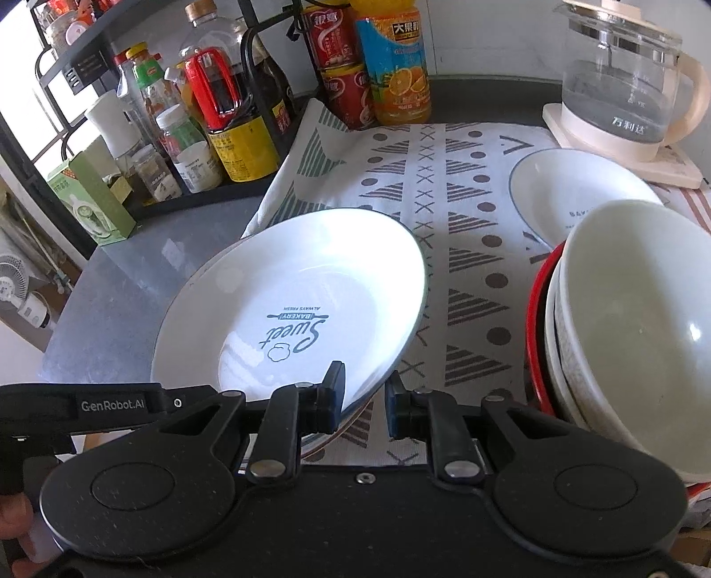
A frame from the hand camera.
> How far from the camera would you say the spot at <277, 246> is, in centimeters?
around 23 cm
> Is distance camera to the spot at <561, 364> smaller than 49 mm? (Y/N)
N
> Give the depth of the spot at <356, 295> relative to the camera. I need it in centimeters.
around 20 cm
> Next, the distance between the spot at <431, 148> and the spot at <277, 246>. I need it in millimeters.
around 245 mm
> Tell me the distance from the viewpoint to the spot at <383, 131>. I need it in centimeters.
around 40 cm
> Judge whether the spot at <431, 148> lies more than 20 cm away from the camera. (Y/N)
Y
